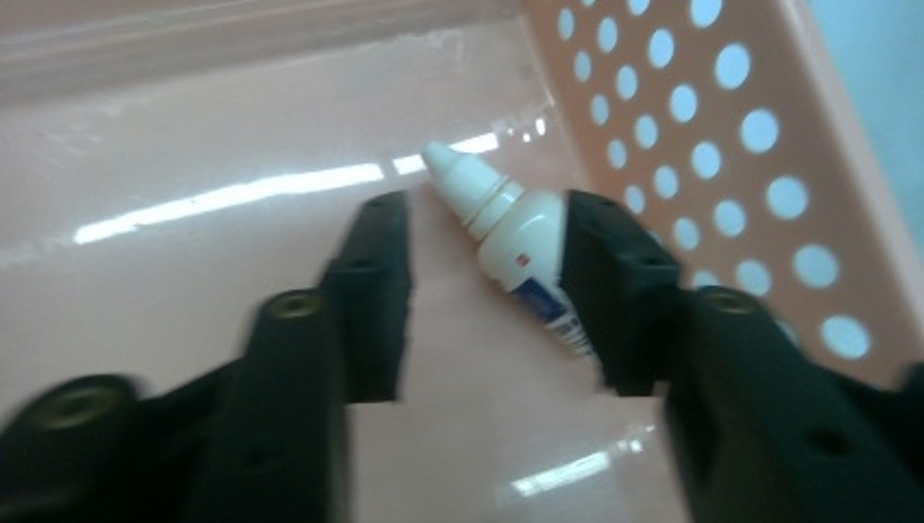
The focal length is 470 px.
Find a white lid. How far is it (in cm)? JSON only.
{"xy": [469, 181], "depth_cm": 14.1}
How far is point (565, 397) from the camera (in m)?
0.15
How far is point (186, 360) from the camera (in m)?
0.13
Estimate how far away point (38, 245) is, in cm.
13.2
